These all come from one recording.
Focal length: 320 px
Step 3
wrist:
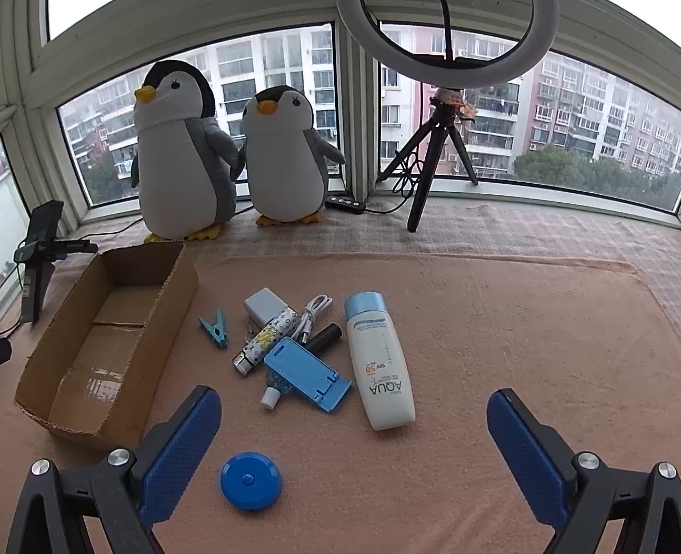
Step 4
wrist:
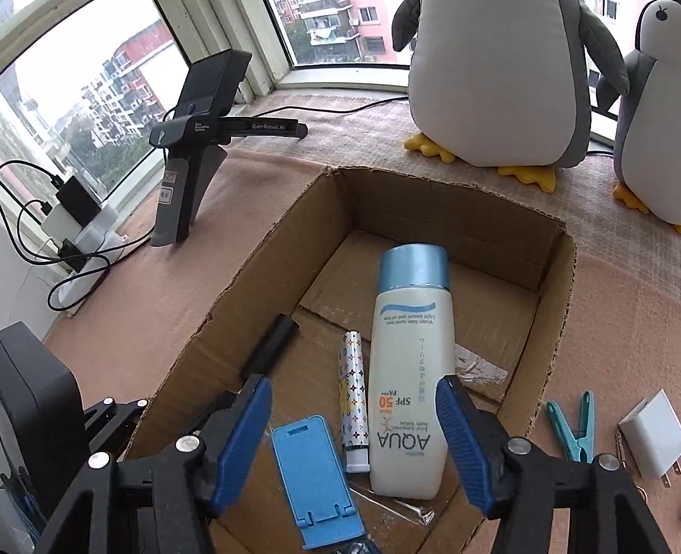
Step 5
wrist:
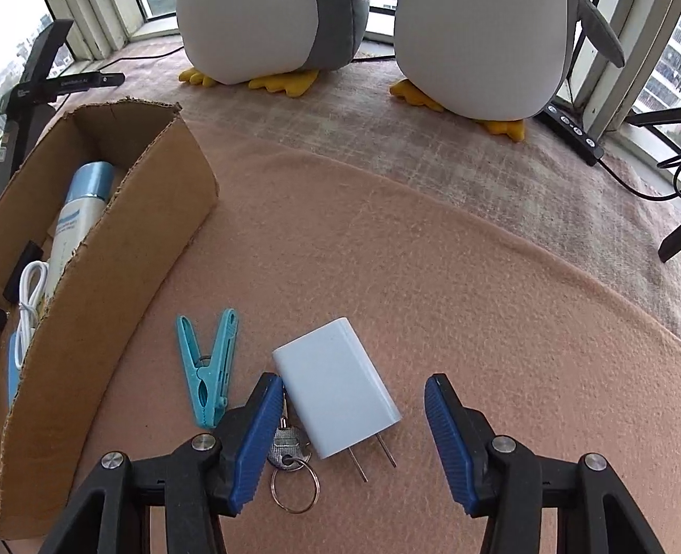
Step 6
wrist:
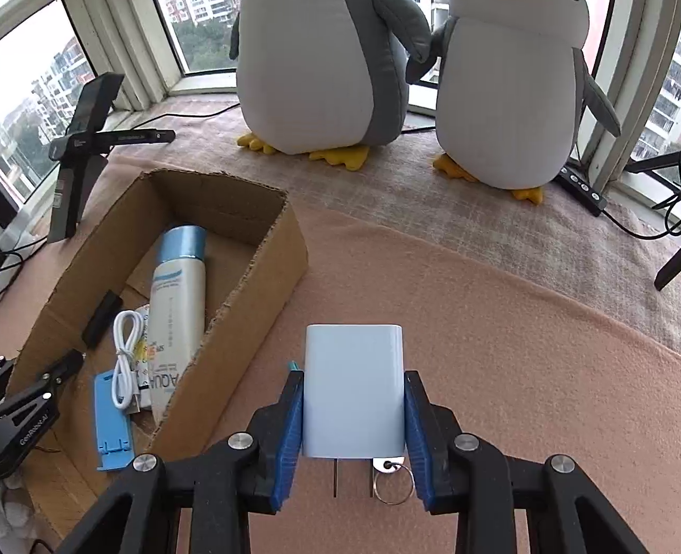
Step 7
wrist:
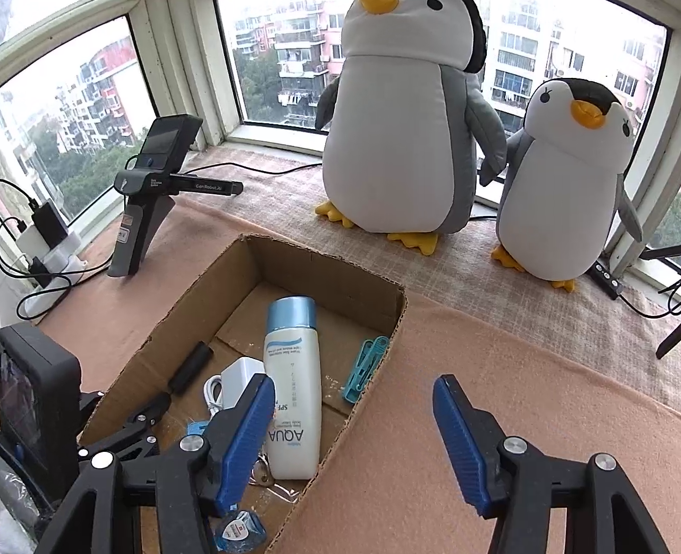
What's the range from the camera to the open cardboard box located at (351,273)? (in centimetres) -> It's roughly 26 cm from the lens.
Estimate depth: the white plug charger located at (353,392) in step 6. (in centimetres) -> The camera is 10 cm from the white plug charger located at (353,392) in step 6.
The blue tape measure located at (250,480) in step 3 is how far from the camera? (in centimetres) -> That's 21 cm.
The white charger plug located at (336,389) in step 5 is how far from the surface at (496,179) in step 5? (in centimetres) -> Roughly 16 cm in a straight line.
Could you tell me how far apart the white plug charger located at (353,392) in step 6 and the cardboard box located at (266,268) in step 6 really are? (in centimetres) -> Around 9 cm, point to point.
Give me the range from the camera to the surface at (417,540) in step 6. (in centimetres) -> 13 cm, roughly.
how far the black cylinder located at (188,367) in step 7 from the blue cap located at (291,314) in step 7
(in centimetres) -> Around 11 cm, point to point.
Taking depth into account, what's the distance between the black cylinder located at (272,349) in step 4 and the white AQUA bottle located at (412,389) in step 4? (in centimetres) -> I get 10 cm.
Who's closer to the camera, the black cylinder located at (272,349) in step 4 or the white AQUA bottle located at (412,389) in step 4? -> The white AQUA bottle is closer.
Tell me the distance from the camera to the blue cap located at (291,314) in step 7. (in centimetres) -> 26 cm.
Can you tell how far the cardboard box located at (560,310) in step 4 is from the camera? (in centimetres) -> I'd say 13 cm.
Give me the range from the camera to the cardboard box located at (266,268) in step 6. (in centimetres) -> Roughly 17 cm from the viewpoint.
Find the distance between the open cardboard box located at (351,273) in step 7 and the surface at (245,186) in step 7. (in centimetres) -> Around 29 cm, point to point.
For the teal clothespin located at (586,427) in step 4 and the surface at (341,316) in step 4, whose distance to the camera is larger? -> The surface at (341,316) in step 4, I'd say.
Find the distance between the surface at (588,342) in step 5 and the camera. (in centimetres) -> 13 cm or so.
